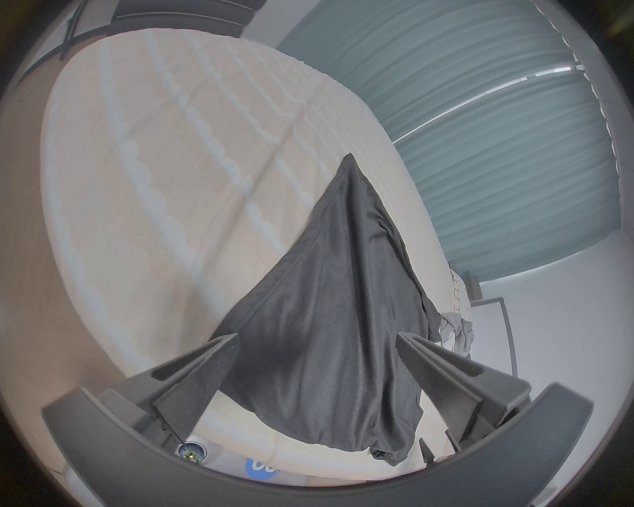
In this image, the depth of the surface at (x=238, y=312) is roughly 11.7 cm.
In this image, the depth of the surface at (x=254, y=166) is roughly 16.1 cm.
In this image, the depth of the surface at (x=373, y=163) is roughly 45.9 cm.
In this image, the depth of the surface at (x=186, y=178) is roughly 11.3 cm.
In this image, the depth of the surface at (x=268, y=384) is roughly 11.4 cm.
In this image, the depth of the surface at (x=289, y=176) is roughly 19.4 cm.
